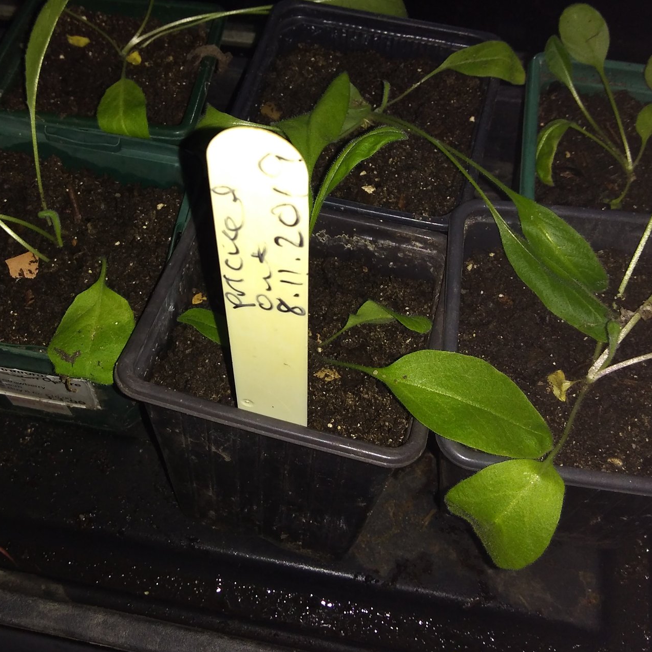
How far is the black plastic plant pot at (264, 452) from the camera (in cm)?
27.3
